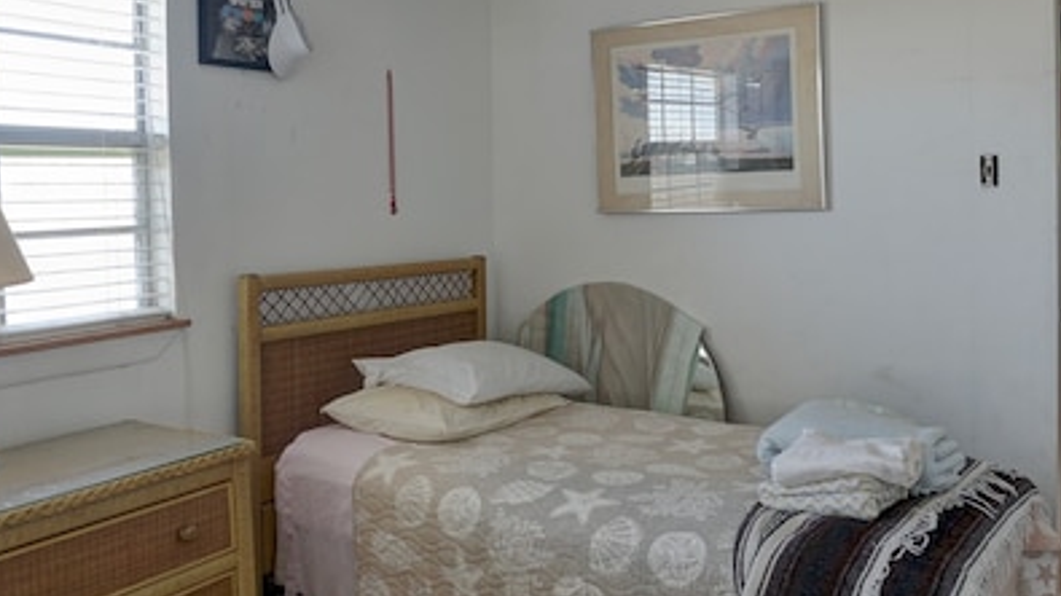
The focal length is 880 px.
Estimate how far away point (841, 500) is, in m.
2.08
